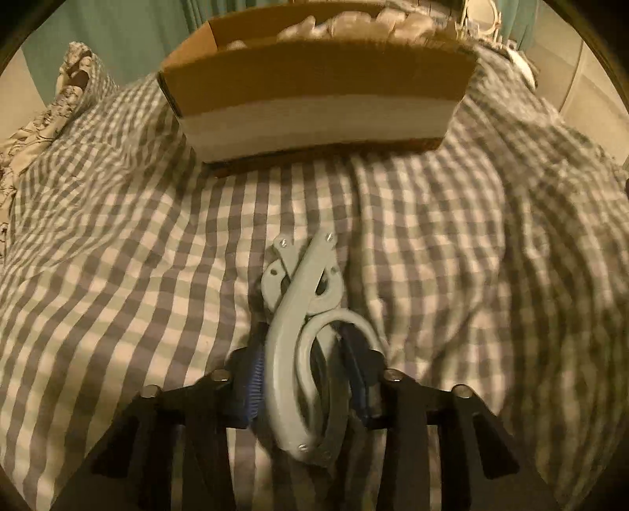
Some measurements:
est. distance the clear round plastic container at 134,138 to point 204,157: Not visible.
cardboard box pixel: 315,94
